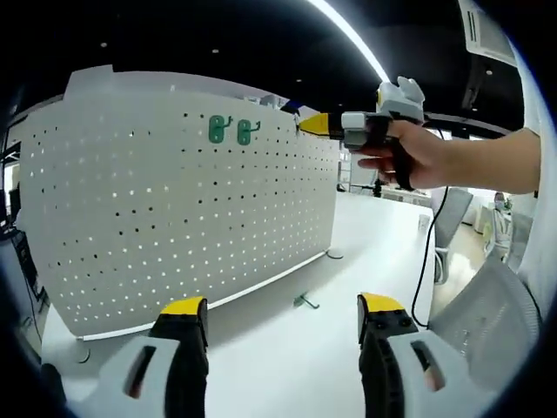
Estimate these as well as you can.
[request] Which is closer to the camera if you compare the white table at 365,252 and the surface at 153,169?
[reply] The surface at 153,169
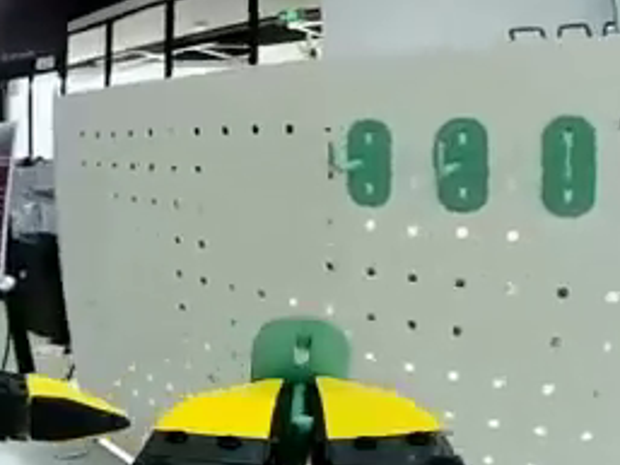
[request] Which is closer to the camera if you compare the flat green hook at 300,352 and the surface at 440,256?
[reply] The flat green hook at 300,352
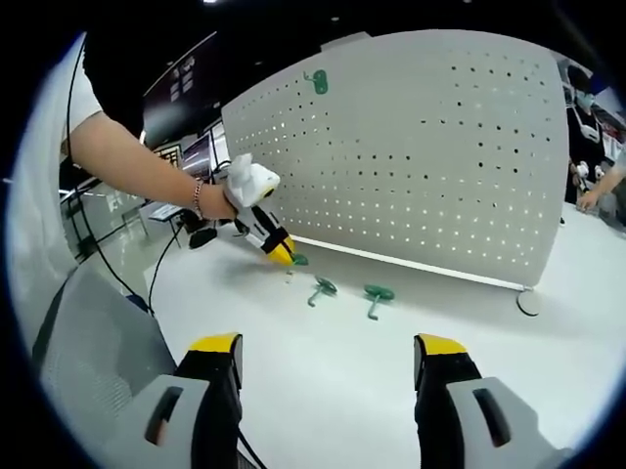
[request] Which is closer to the camera if you compare the surface at 311,332 and the surface at 359,155?
[reply] The surface at 311,332
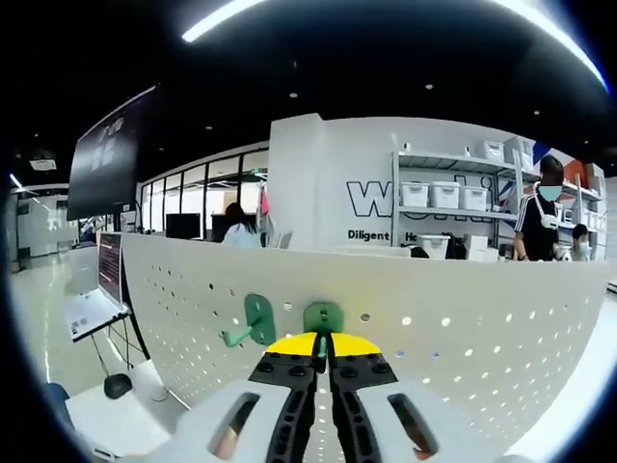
[request] Which is closer to the camera if you compare the surface at 266,218 and the pegboard at 463,328?
[reply] The pegboard at 463,328
